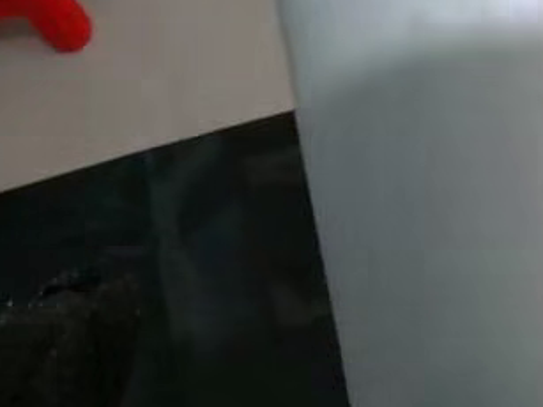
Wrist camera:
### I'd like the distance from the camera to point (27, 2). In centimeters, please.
approximately 89.7 centimeters

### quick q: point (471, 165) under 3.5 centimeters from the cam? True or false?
false

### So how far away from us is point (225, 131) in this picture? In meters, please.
approximately 0.221 meters

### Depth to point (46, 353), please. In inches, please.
approximately 3.0 inches

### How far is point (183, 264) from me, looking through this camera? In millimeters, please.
approximately 208 millimeters

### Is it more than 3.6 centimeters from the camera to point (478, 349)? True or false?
true

